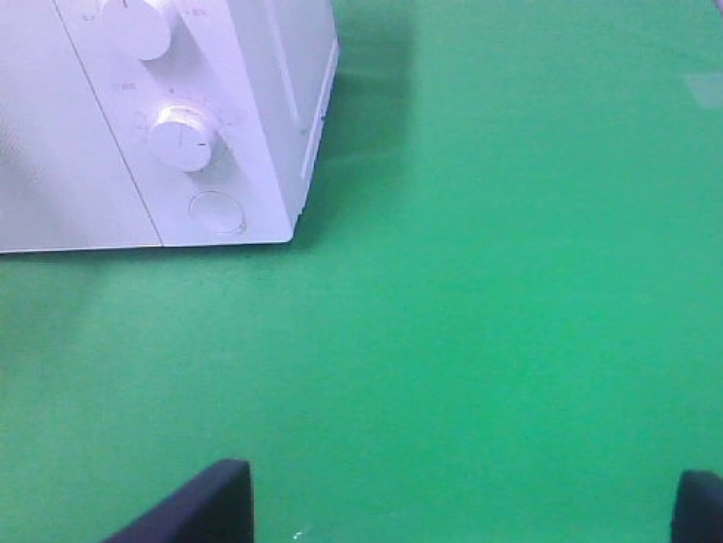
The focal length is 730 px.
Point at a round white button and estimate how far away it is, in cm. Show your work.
Location: (138, 25)
Edges: (104, 30), (173, 30)
Span in pixels = 173 - 104 = 69 px
Real span ~ 3.6 cm
Distance = focal length * real span / span in pixels = 730 * 3.6 / 69 = 38.1 cm
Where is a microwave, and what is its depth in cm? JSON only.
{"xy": [162, 121], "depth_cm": 43.2}
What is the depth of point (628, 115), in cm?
63.5
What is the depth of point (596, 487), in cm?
40.3
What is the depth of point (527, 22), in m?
0.743
